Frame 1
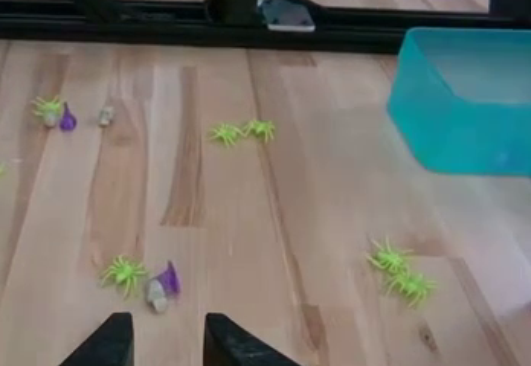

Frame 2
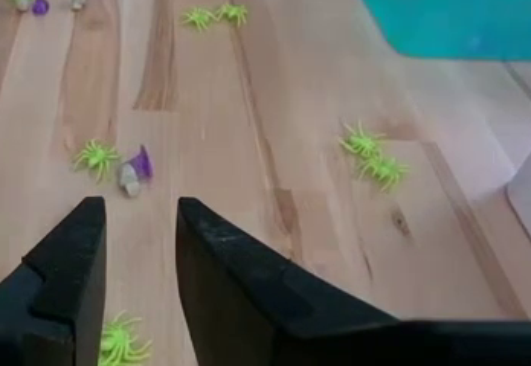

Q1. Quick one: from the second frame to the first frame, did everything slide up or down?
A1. Down.

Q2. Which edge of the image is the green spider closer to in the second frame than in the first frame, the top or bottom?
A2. Top.

